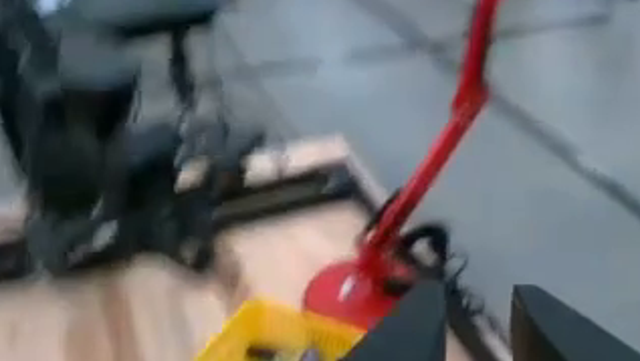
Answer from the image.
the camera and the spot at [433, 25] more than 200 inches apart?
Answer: no
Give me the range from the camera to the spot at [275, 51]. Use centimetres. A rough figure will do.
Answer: Estimated at 366 centimetres.
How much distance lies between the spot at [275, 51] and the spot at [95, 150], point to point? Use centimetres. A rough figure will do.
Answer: Best guess: 312 centimetres.
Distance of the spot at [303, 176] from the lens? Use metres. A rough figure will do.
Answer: It's about 1.01 metres away.
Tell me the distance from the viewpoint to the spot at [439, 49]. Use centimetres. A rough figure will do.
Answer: Roughly 368 centimetres from the viewpoint.
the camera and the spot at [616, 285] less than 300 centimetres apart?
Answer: yes
